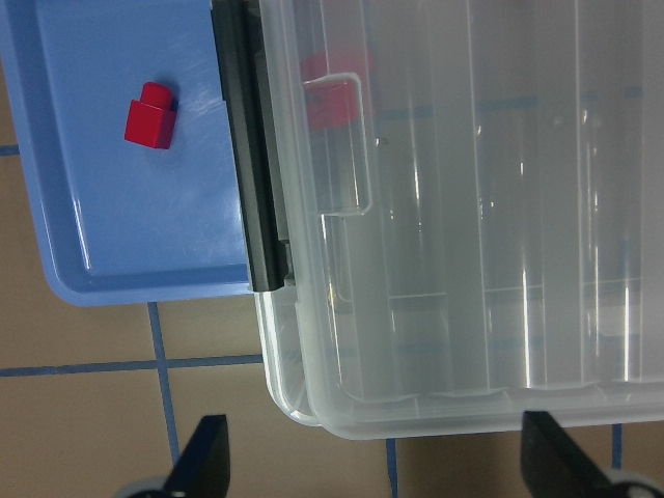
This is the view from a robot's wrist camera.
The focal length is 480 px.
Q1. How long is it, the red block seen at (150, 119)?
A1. Tip to tip, the red block seen at (150, 119) measures about 5.8 cm.

